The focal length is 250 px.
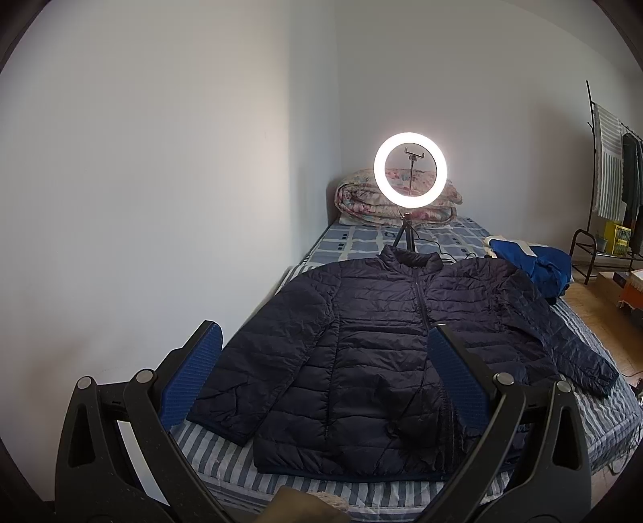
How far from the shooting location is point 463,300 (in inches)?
23.82

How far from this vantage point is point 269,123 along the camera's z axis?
24.30 inches

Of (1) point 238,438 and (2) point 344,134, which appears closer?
(1) point 238,438

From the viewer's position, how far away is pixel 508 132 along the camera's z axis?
1370mm

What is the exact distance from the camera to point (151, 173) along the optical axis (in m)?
0.276

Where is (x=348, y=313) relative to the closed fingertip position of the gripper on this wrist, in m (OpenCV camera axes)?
(0.063, 0.110, 0.468)

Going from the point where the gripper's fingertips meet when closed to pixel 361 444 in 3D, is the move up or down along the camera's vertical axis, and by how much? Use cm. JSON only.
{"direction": "down", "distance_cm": 23.9}

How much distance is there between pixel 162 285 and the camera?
32.2 cm

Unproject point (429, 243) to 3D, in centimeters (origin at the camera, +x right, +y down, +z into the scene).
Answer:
(53.3, -5.4, 116.2)

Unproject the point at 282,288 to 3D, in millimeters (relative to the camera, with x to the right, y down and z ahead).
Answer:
(-120, 102, 726)

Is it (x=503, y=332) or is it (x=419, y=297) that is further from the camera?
(x=419, y=297)

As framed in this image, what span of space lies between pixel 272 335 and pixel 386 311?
28.6 cm

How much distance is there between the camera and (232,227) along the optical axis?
0.515 meters

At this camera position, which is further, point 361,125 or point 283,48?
point 361,125

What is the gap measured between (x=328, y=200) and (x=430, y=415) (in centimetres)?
131.8

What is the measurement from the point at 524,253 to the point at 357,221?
100.5 cm

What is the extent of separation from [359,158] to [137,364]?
1.760 meters

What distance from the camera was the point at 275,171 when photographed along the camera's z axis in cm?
70.2

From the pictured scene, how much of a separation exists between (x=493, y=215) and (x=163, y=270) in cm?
213.5

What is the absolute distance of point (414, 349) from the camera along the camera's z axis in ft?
1.509

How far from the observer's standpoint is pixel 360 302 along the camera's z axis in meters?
0.640

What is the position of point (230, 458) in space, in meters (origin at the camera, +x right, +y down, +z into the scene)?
(-0.136, 0.302, 0.254)

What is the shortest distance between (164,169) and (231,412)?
1.299 feet

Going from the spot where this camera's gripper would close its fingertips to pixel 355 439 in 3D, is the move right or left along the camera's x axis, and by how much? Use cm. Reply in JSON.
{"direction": "right", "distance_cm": 4.7}

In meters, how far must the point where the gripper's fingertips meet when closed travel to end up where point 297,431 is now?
0.294

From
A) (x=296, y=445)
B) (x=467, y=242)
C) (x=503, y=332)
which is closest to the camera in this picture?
(x=296, y=445)

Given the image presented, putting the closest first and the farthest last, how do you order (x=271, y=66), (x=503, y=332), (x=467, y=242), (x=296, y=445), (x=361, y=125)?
(x=296, y=445) < (x=503, y=332) < (x=271, y=66) < (x=467, y=242) < (x=361, y=125)
